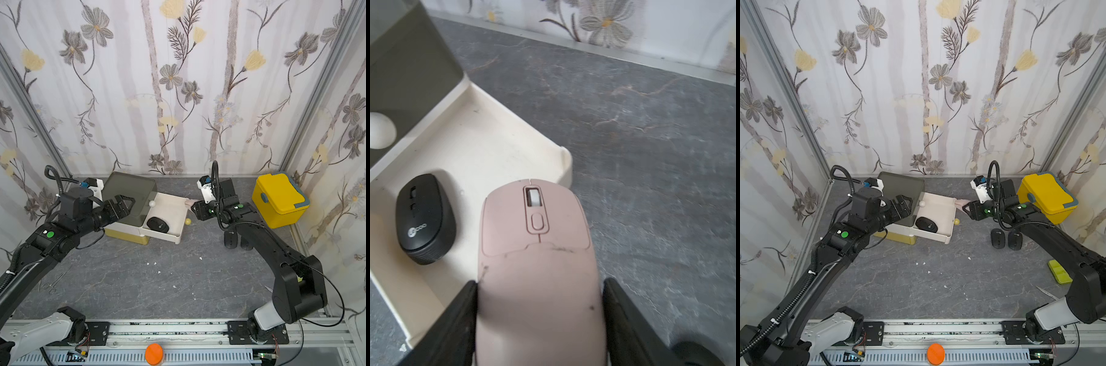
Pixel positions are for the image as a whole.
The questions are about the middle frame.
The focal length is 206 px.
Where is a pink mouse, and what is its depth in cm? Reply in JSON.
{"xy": [538, 247], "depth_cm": 8.2}
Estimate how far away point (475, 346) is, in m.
0.080
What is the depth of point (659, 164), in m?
0.297
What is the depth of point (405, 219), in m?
0.221
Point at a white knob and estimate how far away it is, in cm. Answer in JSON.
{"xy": [373, 129], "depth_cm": 16.5}
